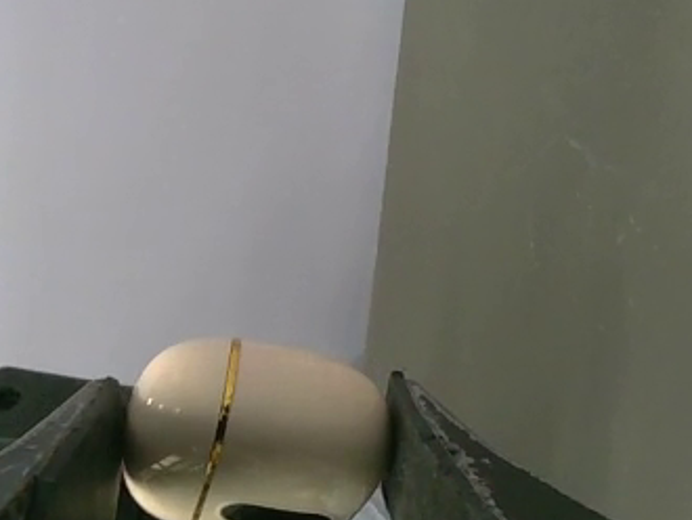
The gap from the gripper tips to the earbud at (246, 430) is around 0.6in.
